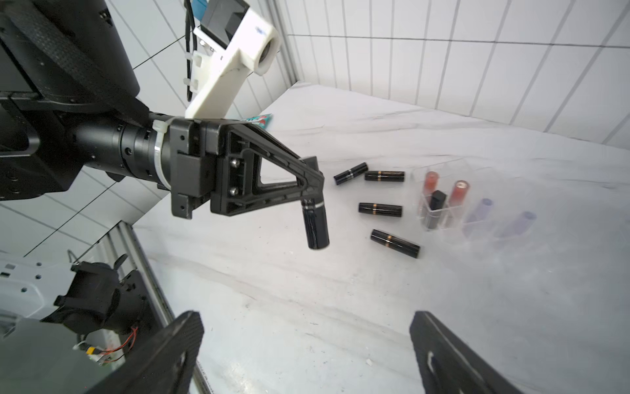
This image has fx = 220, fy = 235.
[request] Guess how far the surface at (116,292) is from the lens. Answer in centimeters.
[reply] ~39.9 centimeters
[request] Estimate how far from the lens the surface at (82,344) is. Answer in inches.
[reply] ~16.2 inches
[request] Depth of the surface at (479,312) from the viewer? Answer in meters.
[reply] ~0.303 meters
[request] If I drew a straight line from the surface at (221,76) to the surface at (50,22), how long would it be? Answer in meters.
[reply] ~0.089 meters
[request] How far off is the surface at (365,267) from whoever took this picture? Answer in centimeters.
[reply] ~37.9 centimeters
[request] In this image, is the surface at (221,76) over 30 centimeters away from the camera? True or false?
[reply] False
